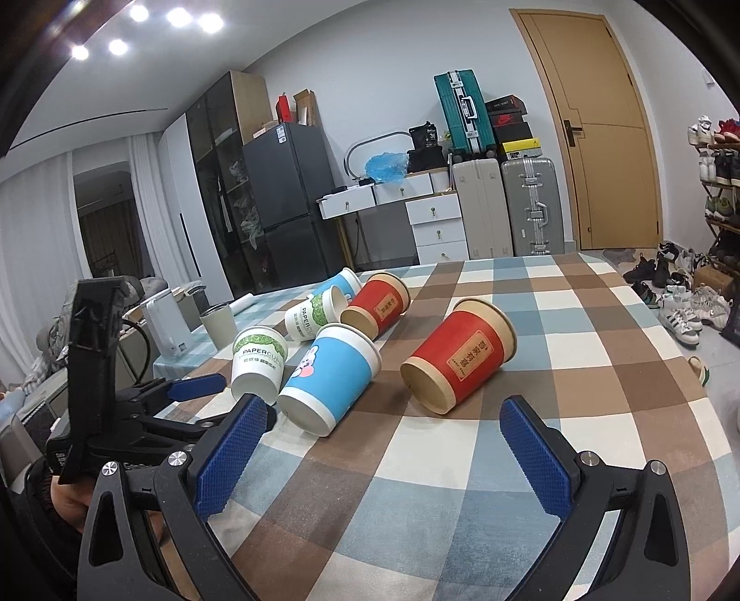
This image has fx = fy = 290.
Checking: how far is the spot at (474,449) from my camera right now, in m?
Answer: 0.19 meters.
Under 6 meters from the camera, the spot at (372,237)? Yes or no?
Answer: Yes.
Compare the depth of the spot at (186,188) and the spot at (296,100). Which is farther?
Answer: The spot at (186,188).
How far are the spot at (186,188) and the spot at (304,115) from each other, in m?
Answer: 1.60 meters.
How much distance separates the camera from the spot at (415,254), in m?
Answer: 2.27 meters.
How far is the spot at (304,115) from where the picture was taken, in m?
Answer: 1.98 meters.
